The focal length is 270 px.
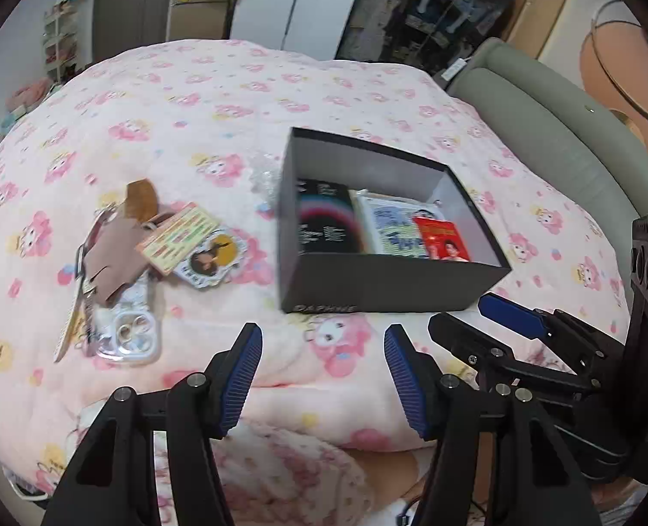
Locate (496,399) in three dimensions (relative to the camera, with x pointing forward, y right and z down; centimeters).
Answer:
(6.8, 5.9, 4.7)

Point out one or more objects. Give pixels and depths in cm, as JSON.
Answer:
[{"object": "box", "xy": [391, 282], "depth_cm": 27.5}]

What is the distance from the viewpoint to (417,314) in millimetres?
334

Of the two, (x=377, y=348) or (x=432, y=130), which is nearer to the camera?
(x=377, y=348)

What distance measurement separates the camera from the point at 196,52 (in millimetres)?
704

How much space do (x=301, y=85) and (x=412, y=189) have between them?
0.53 meters

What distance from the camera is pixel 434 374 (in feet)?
0.26

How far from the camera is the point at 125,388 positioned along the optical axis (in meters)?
0.06

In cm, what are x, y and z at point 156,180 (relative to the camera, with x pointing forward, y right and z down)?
(34.6, -26.6, -13.1)

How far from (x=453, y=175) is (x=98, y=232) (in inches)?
22.91

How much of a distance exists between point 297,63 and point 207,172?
0.74 meters

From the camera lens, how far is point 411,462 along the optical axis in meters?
0.24

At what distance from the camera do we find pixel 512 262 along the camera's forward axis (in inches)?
17.94

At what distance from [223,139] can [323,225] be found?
0.29m

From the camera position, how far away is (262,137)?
0.47 m

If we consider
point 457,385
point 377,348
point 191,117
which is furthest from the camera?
point 191,117

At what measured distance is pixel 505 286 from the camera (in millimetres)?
411

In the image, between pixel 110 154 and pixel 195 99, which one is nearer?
pixel 110 154
